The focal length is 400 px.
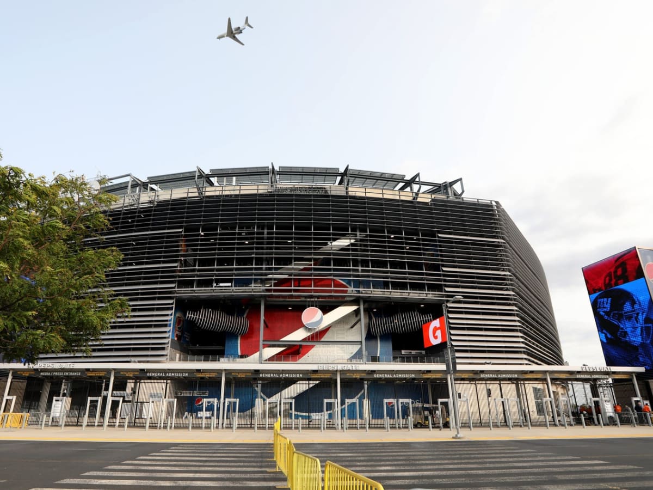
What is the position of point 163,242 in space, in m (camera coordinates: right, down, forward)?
(-15.43, -0.28, 38.28)

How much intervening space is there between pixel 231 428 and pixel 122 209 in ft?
78.9

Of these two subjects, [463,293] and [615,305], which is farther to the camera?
[615,305]

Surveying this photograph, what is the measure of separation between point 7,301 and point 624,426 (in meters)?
36.6

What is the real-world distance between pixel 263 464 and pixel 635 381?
35528 mm

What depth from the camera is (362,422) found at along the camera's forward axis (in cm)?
3362

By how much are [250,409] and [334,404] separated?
1171 centimetres

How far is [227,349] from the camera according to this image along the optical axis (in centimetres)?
4166

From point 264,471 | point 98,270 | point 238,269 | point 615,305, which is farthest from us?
point 615,305

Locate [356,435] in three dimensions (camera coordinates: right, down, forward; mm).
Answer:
(1650, 10389, 22094)

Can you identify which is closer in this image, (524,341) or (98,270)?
(98,270)

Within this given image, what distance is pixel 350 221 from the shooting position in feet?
130

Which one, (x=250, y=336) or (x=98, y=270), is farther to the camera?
(x=250, y=336)

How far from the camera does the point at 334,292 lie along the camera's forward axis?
38125 millimetres

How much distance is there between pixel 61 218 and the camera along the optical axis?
12773mm

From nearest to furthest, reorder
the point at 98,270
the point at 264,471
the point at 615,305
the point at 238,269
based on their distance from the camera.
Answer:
the point at 264,471
the point at 98,270
the point at 238,269
the point at 615,305

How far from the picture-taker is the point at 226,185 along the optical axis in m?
45.2

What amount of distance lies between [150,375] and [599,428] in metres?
31.3

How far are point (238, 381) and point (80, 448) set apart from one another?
18486 mm

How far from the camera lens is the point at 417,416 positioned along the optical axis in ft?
105

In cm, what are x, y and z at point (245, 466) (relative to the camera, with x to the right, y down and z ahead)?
(-226, 618, 1130)

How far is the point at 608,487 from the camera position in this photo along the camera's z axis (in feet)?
27.5

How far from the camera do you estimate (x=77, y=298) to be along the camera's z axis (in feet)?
52.7
